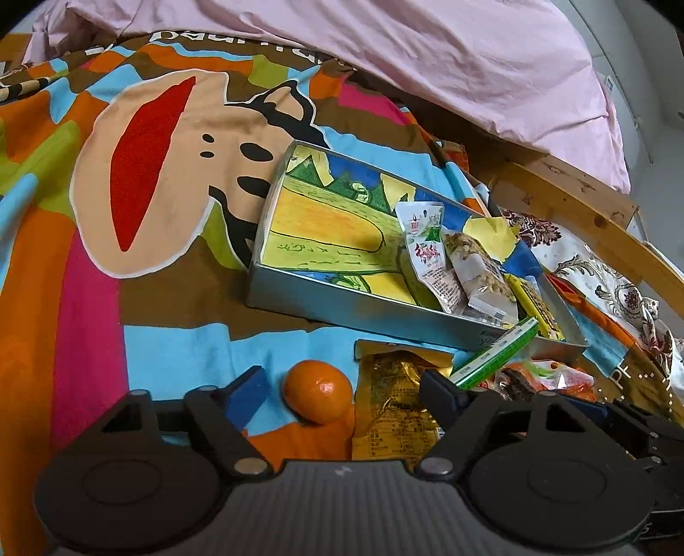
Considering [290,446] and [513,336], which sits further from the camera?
[513,336]

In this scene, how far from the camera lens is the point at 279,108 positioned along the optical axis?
0.361m

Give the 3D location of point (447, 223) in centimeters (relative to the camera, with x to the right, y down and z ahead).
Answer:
(14.5, -10.5, 42.2)

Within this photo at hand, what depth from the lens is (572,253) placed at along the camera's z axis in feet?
1.417

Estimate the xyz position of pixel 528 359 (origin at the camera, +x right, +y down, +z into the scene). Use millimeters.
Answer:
(174, 59, 260)

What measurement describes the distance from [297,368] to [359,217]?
229 millimetres

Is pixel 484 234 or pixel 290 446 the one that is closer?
pixel 290 446

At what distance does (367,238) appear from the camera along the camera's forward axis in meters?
0.313

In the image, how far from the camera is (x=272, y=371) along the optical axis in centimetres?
15.9

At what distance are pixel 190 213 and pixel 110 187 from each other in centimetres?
7.3

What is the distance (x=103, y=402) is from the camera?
0.090 metres

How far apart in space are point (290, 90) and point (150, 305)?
14.88 inches

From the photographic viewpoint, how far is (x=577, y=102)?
533mm

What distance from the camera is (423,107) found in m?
0.611

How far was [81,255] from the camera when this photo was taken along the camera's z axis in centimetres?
13.0

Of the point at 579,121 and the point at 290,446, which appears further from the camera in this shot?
the point at 579,121

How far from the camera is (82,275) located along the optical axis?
0.123m

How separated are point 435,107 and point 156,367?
749 mm

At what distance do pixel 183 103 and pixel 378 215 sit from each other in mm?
264

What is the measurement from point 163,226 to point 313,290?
0.110 m

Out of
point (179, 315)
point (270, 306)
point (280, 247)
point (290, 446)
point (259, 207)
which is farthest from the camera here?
point (259, 207)

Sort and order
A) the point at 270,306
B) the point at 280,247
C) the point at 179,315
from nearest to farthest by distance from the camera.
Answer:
the point at 179,315
the point at 270,306
the point at 280,247

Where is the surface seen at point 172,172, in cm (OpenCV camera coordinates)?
(-14.0, -10.2, 21.7)
